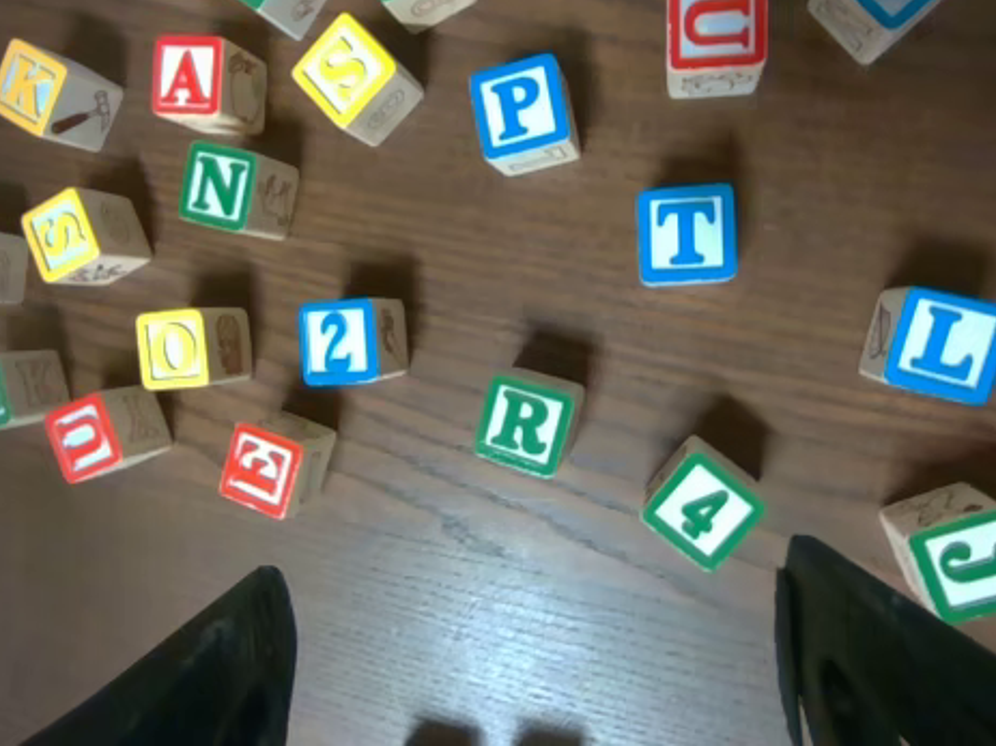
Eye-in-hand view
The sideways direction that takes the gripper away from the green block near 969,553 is left.
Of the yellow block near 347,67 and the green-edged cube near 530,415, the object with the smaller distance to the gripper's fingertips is the green-edged cube.
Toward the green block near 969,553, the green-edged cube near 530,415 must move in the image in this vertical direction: down.
